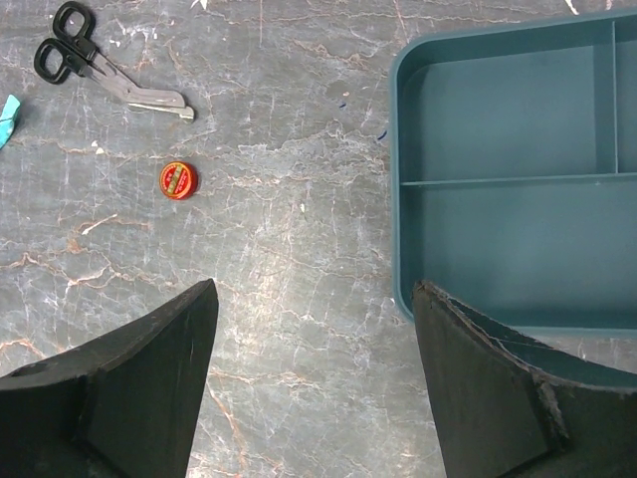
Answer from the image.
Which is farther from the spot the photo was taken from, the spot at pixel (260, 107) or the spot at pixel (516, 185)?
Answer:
The spot at pixel (260, 107)
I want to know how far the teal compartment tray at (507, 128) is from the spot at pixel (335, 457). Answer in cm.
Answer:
Approx. 22 cm
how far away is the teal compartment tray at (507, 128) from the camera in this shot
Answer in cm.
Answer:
Approx. 24 cm
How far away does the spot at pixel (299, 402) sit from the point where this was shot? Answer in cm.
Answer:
Approx. 27 cm
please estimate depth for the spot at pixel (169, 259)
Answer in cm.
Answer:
Approx. 30 cm
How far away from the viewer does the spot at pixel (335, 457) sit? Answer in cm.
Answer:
Approx. 26 cm
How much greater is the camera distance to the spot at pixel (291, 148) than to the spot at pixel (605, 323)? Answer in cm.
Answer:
Approx. 6 cm
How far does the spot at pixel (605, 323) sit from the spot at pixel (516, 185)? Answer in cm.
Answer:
Approx. 8 cm
